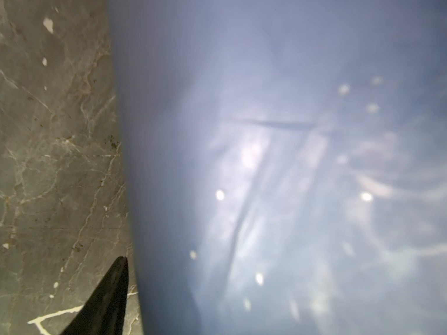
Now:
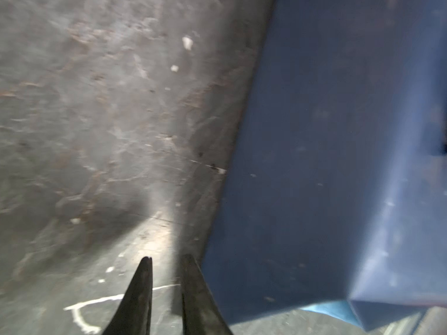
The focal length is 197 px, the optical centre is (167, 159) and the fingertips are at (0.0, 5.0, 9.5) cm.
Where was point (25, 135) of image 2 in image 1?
out of view
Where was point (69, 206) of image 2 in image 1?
out of view
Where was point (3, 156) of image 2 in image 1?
out of view
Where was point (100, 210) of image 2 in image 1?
[24, 231]
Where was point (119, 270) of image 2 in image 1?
[66, 284]
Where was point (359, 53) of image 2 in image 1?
out of view
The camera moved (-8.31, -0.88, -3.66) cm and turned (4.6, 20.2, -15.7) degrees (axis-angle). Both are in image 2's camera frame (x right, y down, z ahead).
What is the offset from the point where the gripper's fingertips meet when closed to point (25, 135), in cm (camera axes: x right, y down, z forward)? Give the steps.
In image 1: out of view, so can't triangulate
Depth ≈ 9.3 cm
Right of the camera = (x - centre x) * depth / focal length = (25 - 167) * 9.3 / 197 = -6.7 cm
Down from the camera = (y - centre y) * depth / focal length = (135 - 159) * 9.3 / 197 = -1.1 cm
Offset = (right, down, depth) - fingertips = (-6.7, -1.1, 9.3) - (0.0, 5.0, 9.5) = (-6.7, -6.1, -0.2) cm
Between the fingers? no
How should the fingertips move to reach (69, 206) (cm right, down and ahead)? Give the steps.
In image 1: out of view, so can't triangulate
Depth ≈ 10.3 cm
Right of the camera ≈ -5.1 cm
Down from the camera ≈ 2.3 cm
Offset = (right, down, depth) - fingertips = (-5.1, 2.3, 10.3) - (0.0, 5.0, 9.5) = (-5.1, -2.7, 0.8) cm
Between the fingers? no
